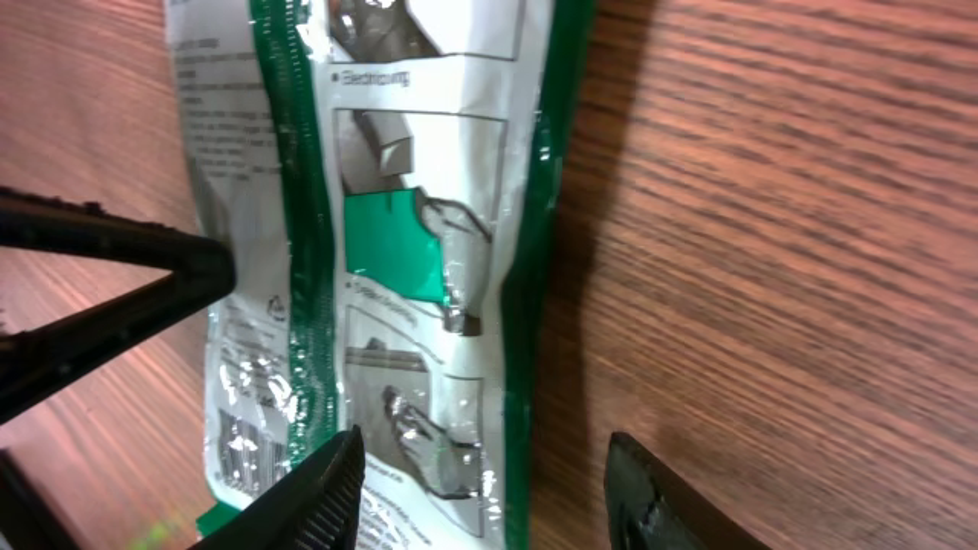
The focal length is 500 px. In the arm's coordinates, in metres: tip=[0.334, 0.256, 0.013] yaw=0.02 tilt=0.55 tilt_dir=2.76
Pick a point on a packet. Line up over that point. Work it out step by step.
Packet: at (402, 98)
Going straight down, the gripper lands at: (503, 435)
Gap right in the image ≈ -0.019 m
Gap up in the image ≈ 0.066 m
Image right, in the arm's axes = (cos(yaw), sin(yaw)) = (cos(0.02), sin(0.02)) = (1.000, 0.020)
Image up, in the arm's axes = (-sin(yaw), cos(yaw)) = (-0.020, 1.000)
Move = gap right * image right + gap up * image up = -0.019 * (1.000, 0.020) + 0.066 * (-0.020, 1.000) = (-0.020, 0.066) m
Goal = tip + move = (0.334, 0.256) + (-0.020, 0.066) = (0.314, 0.322) m
Distance to move = sqrt((-0.020)^2 + 0.066^2) = 0.069 m
Lined up already (within 0.02 m)? 0.069 >= 0.02, so no
